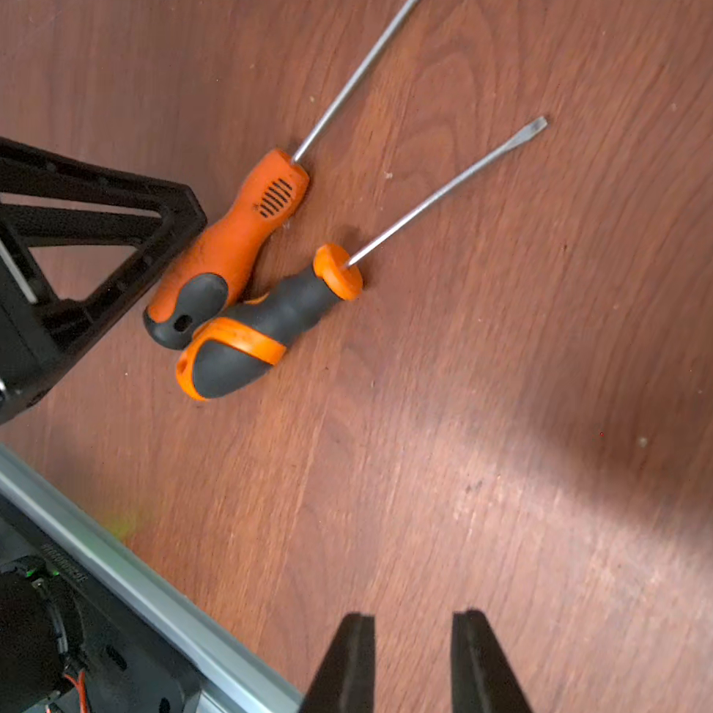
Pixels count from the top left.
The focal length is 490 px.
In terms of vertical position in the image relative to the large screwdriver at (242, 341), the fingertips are further down.
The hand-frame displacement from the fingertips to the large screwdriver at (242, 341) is 6.4cm left, 1.6cm up and 9.7cm forward.
